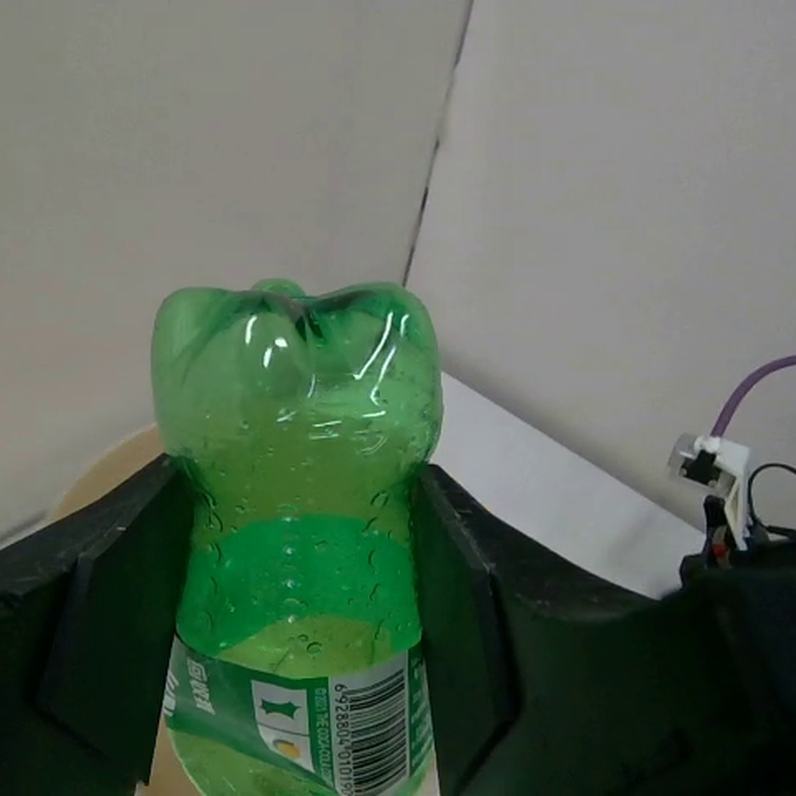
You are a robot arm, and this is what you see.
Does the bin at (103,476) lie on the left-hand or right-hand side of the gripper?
Left.
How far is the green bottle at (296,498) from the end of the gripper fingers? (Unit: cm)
2.6 cm.
